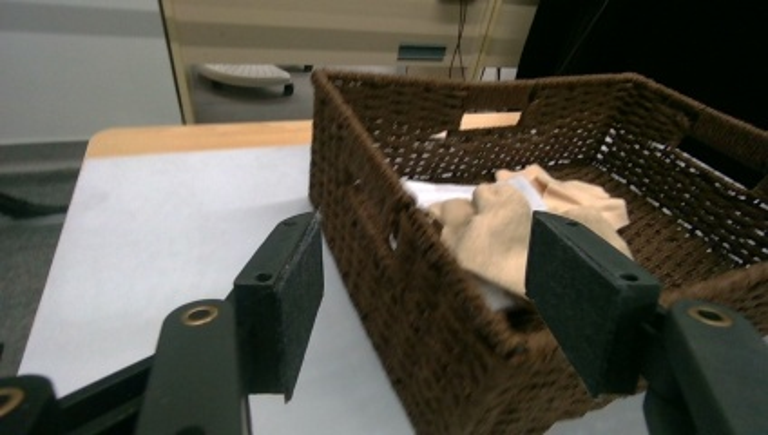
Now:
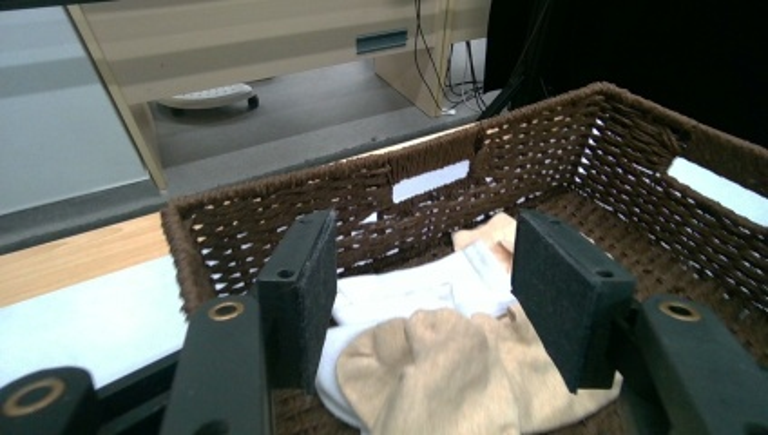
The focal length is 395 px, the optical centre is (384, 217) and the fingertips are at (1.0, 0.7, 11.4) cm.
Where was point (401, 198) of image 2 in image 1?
[466, 127]
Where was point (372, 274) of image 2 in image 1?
[432, 183]
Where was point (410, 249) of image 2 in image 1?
[460, 177]
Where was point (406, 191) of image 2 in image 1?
[471, 121]
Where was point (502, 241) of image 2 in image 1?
[538, 178]
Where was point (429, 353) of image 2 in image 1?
[493, 207]
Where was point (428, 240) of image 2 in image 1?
[475, 173]
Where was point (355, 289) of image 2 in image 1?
[419, 189]
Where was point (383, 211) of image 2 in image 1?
[451, 131]
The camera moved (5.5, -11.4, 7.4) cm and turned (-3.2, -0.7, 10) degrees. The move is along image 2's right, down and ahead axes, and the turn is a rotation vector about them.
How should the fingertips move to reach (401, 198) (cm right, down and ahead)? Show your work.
In image 1: (466, 127)
Lens distortion: small
Without the rotation = (466, 127) rotated by (3.2, 0.7, -10) degrees = (453, 90)
Parallax in y = 90 - 198 = -108 px
Pixels from centre = 90 - 217 = -127 px
Depth = (focal length * move down - pixels from centre * move ahead) / parallax = (395 * (-11.4) - (-127) * 7.4) / (-108) = (-4503 - (-939.8)) / (-108) = -3563.2 / (-108) = 33.0 cm
Right of the camera = (x - centre x) * depth / focal length = (401 - 384) * 33.0 / 395 = 1.4 cm
Down from the camera = (y - centre y) * depth / focal length = (198 - 217) * 33.0 / 395 = -1.6 cm
From the fingertips = (right, down, depth) - fingertips = (1.4, -1.6, 33.0) - (1.0, 0.7, 11.4) = (0.4, -2.3, 21.6) cm
Is that point where the fingertips would close? no
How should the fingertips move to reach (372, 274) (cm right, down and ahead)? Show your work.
In image 1: (432, 183)
Lens distortion: small
Without the rotation = (432, 183) rotated by (3.2, 0.7, -10) degrees = (429, 152)
Parallax in y = 152 - 274 = -122 px
Pixels from centre = 152 - 217 = -65 px
Depth = (focal length * move down - pixels from centre * move ahead) / parallax = (395 * (-11.4) - (-65) * 7.4) / (-122) = (-4503 - (-481)) / (-122) = -4022 / (-122) = 33.0 cm
Right of the camera = (x - centre x) * depth / focal length = (372 - 384) * 33.0 / 395 = -1.0 cm
Down from the camera = (y - centre y) * depth / focal length = (274 - 217) * 33.0 / 395 = 4.8 cm
From the fingertips = (right, down, depth) - fingertips = (-1.0, 4.8, 33.0) - (1.0, 0.7, 11.4) = (-2.0, 4.1, 21.6) cm
Is that point where the fingertips would close? no
